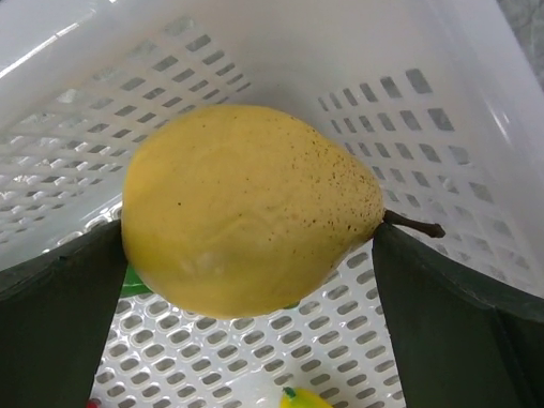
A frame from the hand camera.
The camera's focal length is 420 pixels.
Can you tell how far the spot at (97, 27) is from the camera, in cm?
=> Relative to the camera, the spot at (97, 27) sits at a depth of 8.3 cm.
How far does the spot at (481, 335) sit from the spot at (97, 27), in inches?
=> The estimated distance from the spot at (481, 335) to the spot at (97, 27) is 3.7 in.
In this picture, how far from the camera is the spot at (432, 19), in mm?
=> In this image, the depth of the spot at (432, 19) is roughly 79 mm.
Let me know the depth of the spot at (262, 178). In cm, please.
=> Looking through the camera, the spot at (262, 178) is about 12.0 cm away.
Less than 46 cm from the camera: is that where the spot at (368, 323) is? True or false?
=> True.
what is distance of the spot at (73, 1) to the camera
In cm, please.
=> The spot at (73, 1) is at a depth of 8.2 cm.
